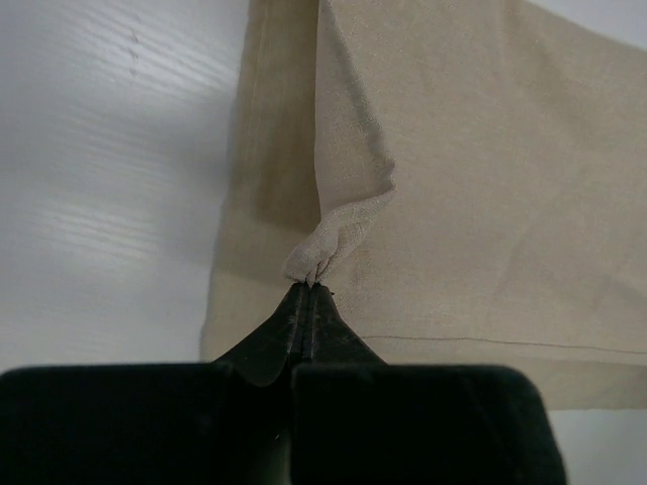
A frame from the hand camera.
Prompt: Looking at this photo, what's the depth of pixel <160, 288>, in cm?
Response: That's 22.1 cm.

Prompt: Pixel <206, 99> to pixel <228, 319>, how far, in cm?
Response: ~12.4 cm

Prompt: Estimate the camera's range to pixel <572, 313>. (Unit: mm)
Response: It's roughly 300 mm from the lens.

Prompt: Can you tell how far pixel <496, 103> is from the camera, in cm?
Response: Around 23.0 cm.

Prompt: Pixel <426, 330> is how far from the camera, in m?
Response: The camera is 0.260 m from pixel <426, 330>.

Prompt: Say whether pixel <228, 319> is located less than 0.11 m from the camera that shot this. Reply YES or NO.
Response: NO.

